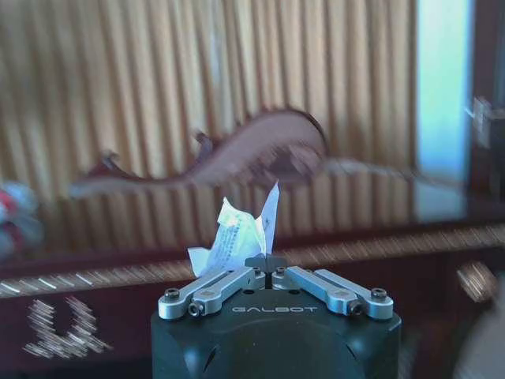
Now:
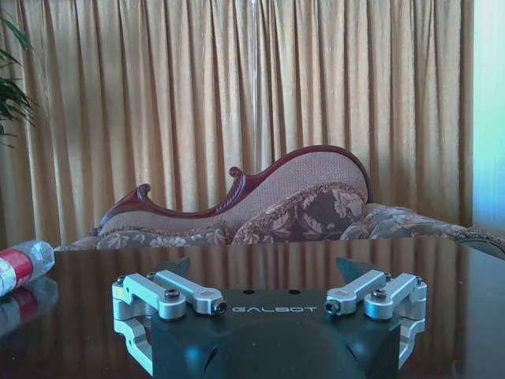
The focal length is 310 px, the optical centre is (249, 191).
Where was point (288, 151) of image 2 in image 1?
[251, 113]
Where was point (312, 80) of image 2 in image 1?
[271, 44]
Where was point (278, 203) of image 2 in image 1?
[243, 163]
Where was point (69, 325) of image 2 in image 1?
[60, 235]
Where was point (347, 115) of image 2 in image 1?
[306, 79]
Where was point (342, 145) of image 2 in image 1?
[302, 106]
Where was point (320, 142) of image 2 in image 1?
[281, 103]
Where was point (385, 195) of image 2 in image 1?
[343, 155]
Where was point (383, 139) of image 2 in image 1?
[341, 101]
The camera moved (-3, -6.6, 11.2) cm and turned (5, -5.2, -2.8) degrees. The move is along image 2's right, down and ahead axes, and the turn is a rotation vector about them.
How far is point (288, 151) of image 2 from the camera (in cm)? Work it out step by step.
In image 1: (251, 113)
Lens distortion: small
Corrected for the turn = (251, 113) rotated by (-5, 5.2, 2.8) degrees = (282, 142)
Shift in y = 142 − 151 = -9 px, too small to triangulate
Estimated depth ≈ 238.7 cm
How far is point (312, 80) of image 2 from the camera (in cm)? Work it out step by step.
In image 1: (271, 44)
Lens distortion: small
Corrected for the turn = (271, 44) rotated by (-5, 5.2, 2.8) degrees = (305, 76)
Shift in x = 305 − 312 = -7 px, too small to triangulate
Estimated depth ≈ 236.6 cm
